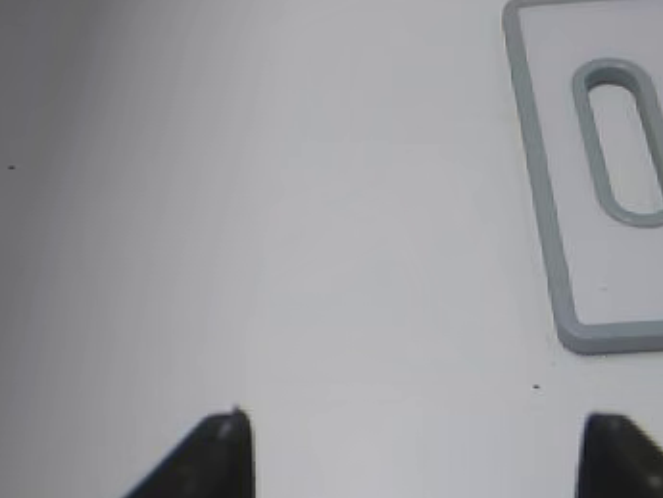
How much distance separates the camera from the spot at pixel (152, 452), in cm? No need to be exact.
~37 centimeters
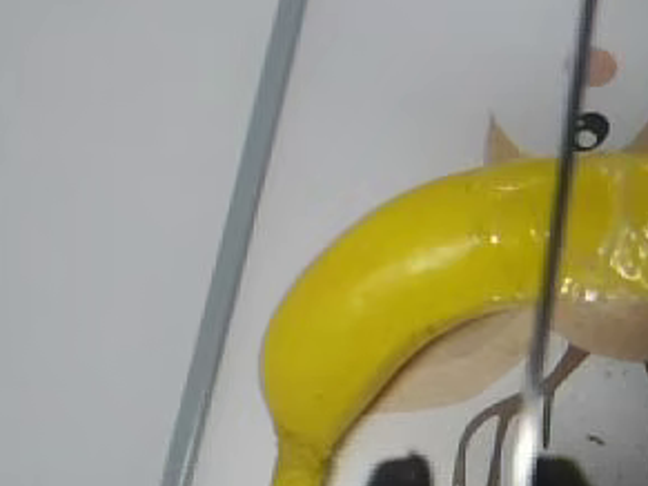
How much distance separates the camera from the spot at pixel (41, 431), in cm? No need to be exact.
~30 centimeters
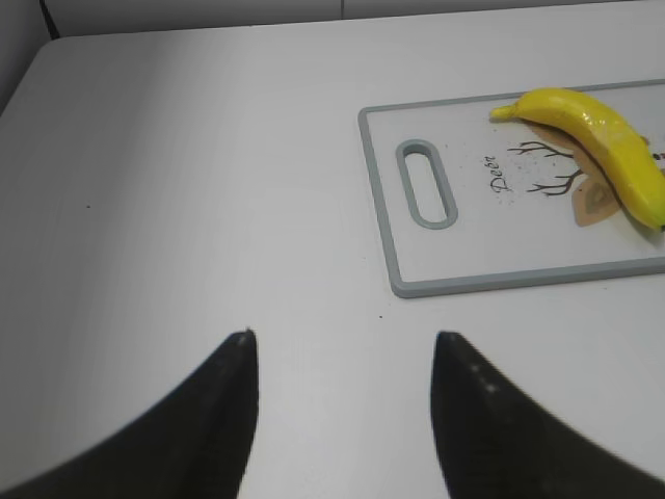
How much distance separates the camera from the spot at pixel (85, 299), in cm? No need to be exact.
~39 centimeters
